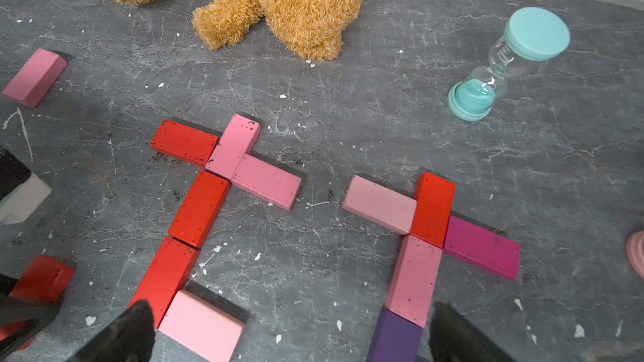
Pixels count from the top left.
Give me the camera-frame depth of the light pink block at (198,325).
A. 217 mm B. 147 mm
A.

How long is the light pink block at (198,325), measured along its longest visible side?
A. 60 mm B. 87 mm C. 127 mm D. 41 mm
A.

